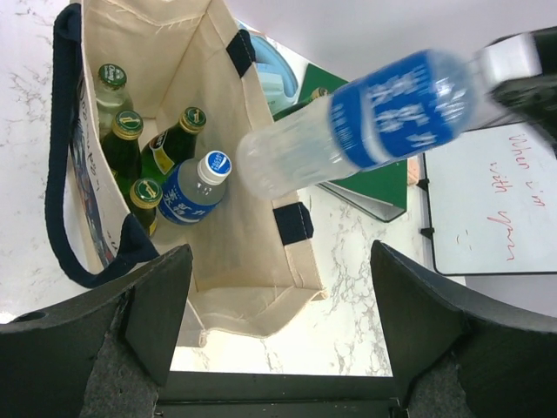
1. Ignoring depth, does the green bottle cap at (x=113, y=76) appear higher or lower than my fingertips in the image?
higher
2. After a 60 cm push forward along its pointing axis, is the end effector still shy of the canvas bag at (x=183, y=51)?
no
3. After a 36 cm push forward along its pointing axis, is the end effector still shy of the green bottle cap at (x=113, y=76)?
no
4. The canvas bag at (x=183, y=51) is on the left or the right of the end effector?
left
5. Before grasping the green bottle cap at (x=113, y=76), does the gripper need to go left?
yes
